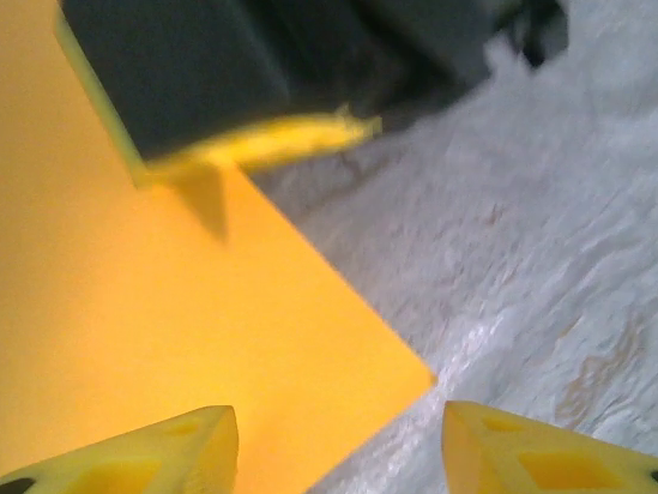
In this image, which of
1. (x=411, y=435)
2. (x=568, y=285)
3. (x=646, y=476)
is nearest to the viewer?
(x=646, y=476)

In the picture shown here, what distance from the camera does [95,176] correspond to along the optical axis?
129 mm

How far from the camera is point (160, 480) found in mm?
64

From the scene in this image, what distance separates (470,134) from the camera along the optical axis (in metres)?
0.168

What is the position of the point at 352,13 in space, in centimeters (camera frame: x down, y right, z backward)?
(-3.3, 0.3, -6.7)

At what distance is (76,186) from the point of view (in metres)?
0.128

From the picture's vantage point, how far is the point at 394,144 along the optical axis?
0.160 m

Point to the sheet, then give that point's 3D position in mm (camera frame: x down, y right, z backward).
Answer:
(122, 323), at (20, -54, -122)

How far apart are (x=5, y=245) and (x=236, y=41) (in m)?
0.095

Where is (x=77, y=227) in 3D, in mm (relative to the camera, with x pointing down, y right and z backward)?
(-5, -68, -126)

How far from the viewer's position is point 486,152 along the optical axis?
168 mm

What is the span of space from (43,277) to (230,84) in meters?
0.086

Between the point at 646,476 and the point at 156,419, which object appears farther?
the point at 156,419

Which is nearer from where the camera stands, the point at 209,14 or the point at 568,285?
the point at 209,14

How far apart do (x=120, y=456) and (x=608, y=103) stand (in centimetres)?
20.4

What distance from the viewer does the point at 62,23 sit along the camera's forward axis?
88mm

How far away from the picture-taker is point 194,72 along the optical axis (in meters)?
0.075

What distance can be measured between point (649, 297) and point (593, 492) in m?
0.145
